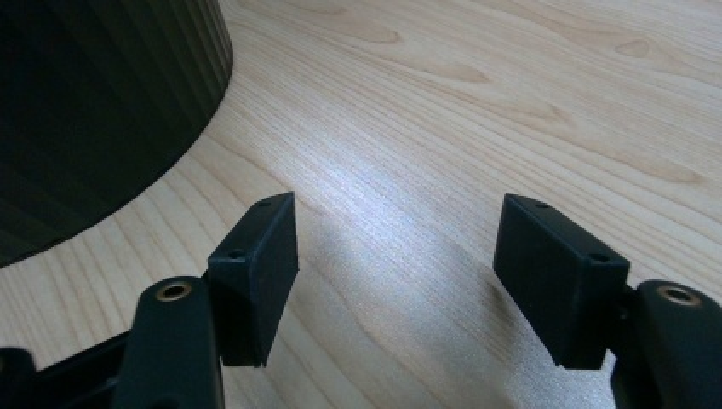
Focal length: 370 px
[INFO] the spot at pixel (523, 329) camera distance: 10.4 centimetres
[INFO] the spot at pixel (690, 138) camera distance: 13.5 centimetres
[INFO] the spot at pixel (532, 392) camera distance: 9.5 centimetres
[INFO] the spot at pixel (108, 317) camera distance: 11.6 centimetres
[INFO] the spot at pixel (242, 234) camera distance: 7.6 centimetres
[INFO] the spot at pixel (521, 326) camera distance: 10.4 centimetres
